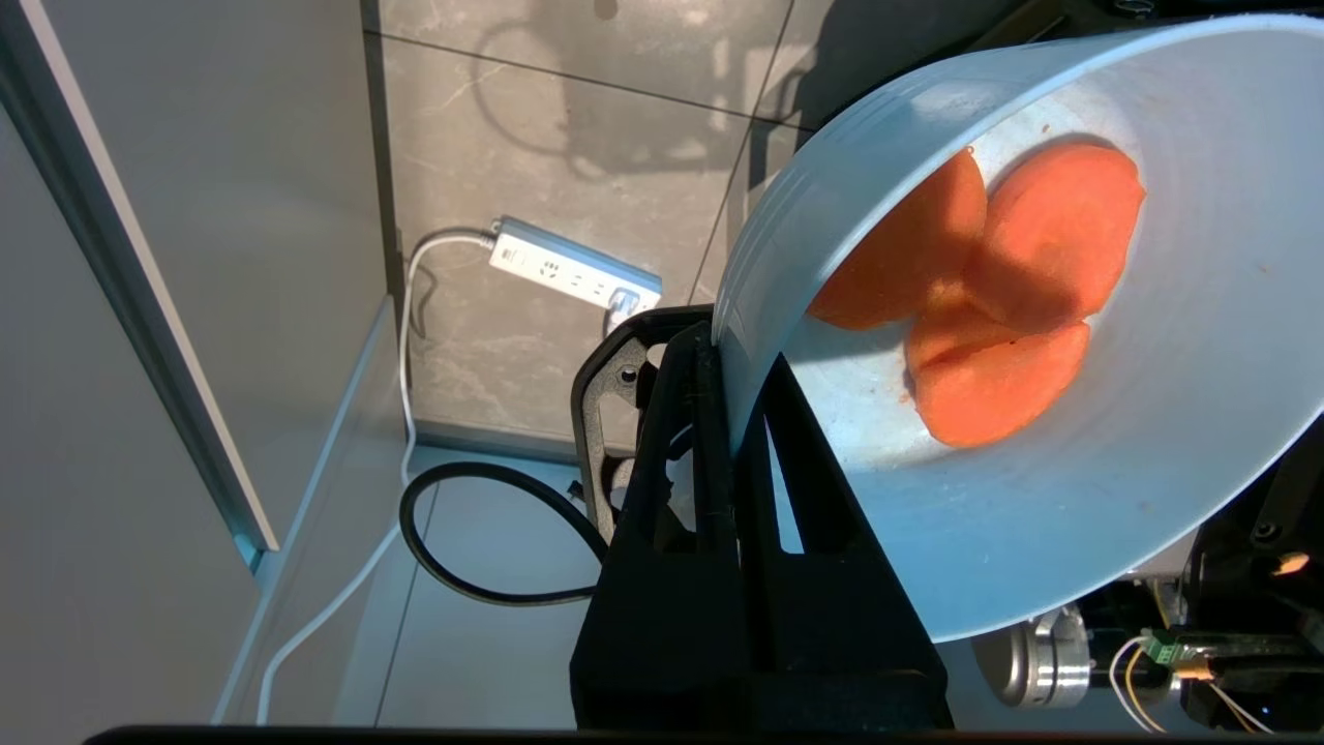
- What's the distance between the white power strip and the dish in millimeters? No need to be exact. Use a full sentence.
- The distance of the white power strip from the dish is about 707 mm.
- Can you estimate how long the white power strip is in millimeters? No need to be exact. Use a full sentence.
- In real life, the white power strip is about 208 mm long.
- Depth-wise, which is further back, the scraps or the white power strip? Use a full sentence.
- Between the scraps and the white power strip, the object deeper in the scene is the white power strip.
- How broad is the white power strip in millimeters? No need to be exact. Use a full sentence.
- The width across the white power strip works out to 60 mm.
